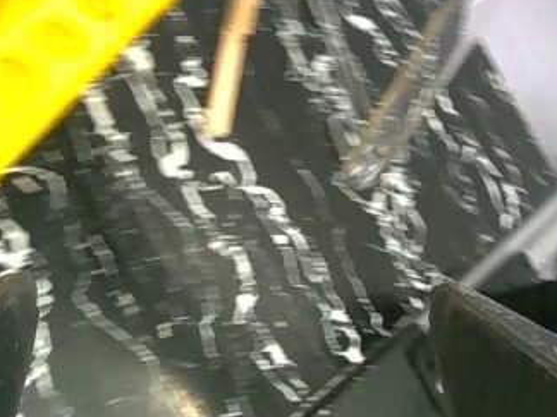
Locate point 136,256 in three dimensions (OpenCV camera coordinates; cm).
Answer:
(-8.4, 2.8, 39.3)

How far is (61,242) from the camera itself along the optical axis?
367 mm

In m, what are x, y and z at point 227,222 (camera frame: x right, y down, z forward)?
(-0.034, 0.009, 0.443)

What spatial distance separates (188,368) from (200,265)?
0.211ft

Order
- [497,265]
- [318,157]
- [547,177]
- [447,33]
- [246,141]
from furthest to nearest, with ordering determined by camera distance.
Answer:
[547,177]
[497,265]
[318,157]
[246,141]
[447,33]

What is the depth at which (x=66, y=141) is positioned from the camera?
1.273ft

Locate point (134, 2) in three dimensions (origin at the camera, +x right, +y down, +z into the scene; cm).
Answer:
(-7.3, -10.4, 33.5)

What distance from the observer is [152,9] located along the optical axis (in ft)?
1.137

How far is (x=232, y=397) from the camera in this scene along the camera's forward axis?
1.326 ft

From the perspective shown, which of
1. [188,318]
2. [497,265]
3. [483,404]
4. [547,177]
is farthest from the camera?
[547,177]

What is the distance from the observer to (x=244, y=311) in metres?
0.429

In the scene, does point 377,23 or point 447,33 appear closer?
point 447,33

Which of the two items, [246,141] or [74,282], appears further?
[246,141]

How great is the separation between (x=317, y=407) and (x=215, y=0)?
30.2cm

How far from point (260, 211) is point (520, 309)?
0.215m

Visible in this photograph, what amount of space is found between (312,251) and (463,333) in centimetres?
34.9

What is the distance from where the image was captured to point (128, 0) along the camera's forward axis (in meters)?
0.333

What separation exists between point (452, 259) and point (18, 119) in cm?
40.4

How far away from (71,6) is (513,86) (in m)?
0.554

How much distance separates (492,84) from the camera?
2.329 ft

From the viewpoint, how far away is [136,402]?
0.365 meters

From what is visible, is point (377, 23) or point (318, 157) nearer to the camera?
point (318, 157)

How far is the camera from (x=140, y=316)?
1.256 feet
